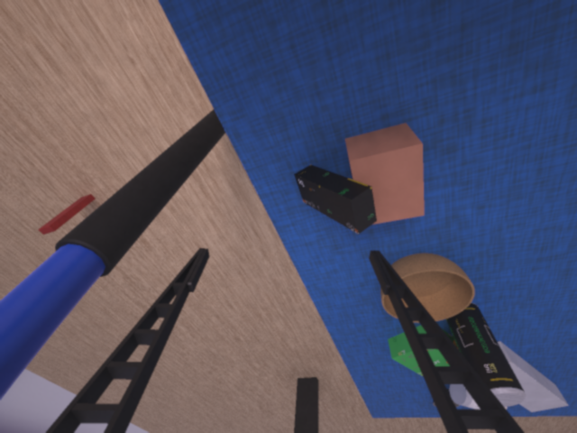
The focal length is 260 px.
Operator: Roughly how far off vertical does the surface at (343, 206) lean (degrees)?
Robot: 38°.
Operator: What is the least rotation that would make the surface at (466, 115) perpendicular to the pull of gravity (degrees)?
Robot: 0°.
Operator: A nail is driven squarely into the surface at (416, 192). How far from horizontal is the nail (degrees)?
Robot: 90°.
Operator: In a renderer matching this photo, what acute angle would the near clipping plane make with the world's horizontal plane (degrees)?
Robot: 37°.
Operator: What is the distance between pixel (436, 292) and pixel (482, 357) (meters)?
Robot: 0.099 metres.
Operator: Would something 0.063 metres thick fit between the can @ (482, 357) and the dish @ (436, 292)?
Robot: No.
